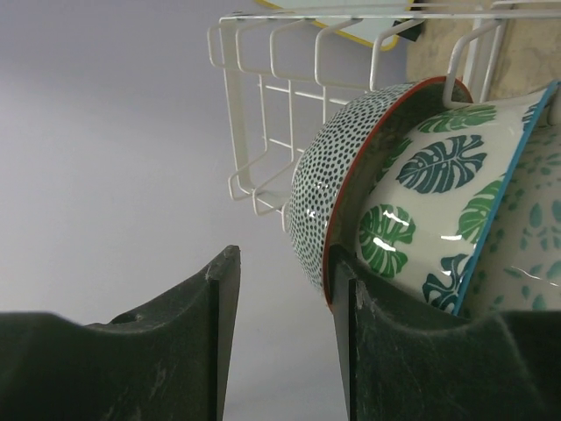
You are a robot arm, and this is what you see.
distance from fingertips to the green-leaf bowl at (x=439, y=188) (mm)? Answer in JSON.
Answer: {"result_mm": 73}
